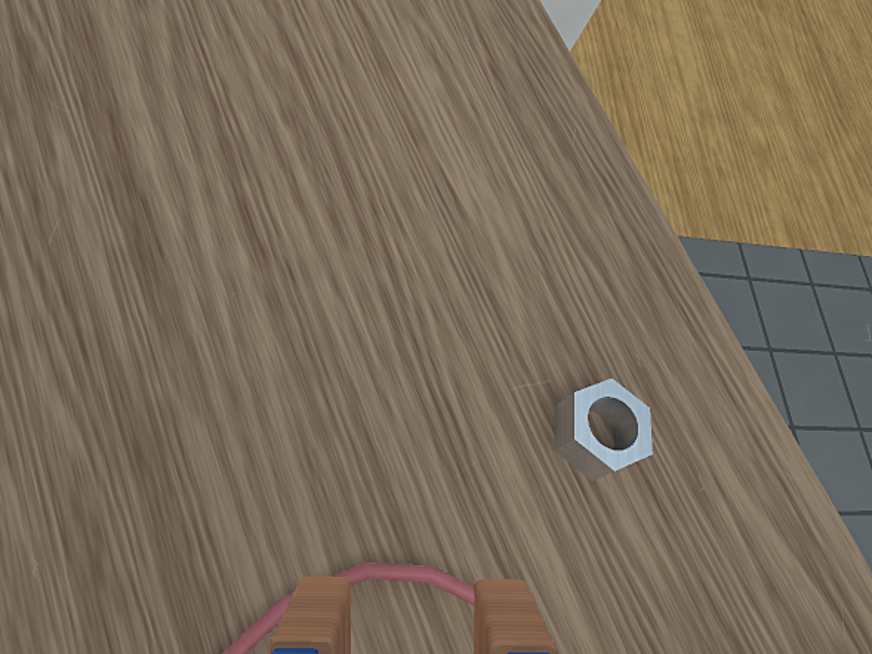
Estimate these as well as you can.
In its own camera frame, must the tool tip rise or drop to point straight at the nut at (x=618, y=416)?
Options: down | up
up
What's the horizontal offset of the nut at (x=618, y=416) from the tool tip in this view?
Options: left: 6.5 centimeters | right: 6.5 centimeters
right: 6.5 centimeters
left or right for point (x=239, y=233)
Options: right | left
left
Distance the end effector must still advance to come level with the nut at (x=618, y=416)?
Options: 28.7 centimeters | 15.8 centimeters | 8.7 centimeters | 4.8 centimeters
8.7 centimeters
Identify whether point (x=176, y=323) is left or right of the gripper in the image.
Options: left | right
left
